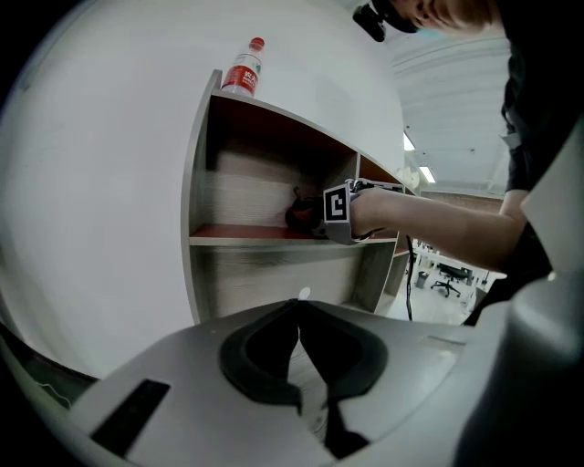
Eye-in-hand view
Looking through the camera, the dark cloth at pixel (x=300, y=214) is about 280 mm away.
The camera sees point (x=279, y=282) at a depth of 398 mm.
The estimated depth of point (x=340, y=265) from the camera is 521 mm.
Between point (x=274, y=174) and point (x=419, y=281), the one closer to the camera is point (x=274, y=174).
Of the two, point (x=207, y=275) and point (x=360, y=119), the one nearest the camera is point (x=207, y=275).
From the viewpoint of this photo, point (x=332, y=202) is 189 mm away.
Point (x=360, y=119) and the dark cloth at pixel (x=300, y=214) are 513 mm apart.
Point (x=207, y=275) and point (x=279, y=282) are 201 mm apart.
